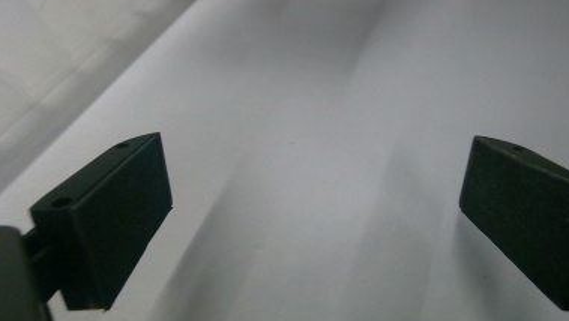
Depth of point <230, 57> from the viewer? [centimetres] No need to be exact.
Maybe 16 centimetres.
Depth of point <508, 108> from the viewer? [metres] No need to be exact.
Around 0.14 metres.
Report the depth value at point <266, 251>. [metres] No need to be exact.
Close to 0.11 metres.
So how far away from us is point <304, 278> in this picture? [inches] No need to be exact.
Estimated at 4 inches.
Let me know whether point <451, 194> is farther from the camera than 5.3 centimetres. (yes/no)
Yes
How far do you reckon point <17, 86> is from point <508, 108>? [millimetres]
~211 millimetres
